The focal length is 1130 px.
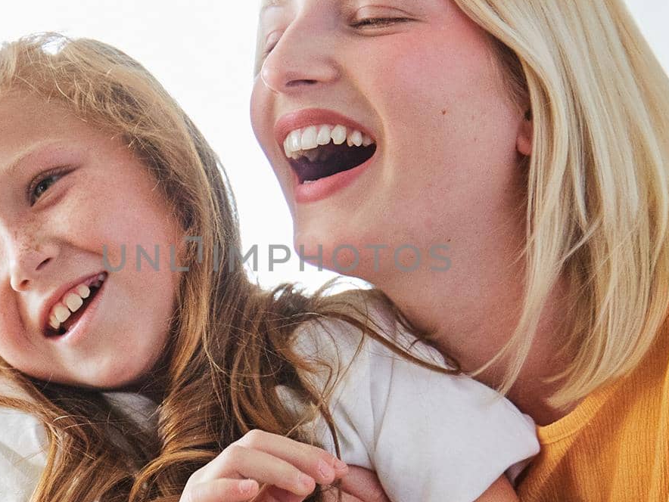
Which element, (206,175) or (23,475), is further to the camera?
(206,175)

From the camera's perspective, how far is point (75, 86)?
3.02ft

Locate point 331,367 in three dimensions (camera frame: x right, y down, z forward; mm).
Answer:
(-2, 93, 899)

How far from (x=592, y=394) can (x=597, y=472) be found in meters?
0.07

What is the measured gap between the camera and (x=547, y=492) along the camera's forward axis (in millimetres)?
978

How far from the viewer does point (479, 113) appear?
960 mm

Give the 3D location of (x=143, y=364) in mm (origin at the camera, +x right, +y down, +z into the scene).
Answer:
(-150, 89, 877)

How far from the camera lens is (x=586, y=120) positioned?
982 mm

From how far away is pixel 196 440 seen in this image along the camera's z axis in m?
0.84

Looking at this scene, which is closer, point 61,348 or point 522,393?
point 61,348

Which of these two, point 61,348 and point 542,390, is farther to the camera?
point 542,390

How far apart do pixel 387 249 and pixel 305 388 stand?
0.14 metres

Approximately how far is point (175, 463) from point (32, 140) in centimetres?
28

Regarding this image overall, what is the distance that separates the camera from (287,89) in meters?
0.94

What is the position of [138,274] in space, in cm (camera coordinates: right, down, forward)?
(-15, 2, 89)

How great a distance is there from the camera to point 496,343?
100 centimetres

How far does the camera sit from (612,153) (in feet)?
3.26

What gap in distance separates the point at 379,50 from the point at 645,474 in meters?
0.41

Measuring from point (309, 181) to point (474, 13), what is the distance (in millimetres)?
198

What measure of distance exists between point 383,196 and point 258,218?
0.80 m

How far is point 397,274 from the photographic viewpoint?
97cm
